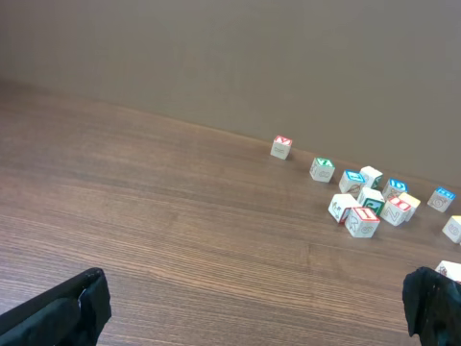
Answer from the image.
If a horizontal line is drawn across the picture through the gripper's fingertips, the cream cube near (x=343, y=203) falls above it.
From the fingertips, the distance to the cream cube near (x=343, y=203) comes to 362 mm.
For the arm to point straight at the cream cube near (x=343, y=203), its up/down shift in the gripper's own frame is 158 mm down.
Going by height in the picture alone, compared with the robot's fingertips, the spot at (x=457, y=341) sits lower.
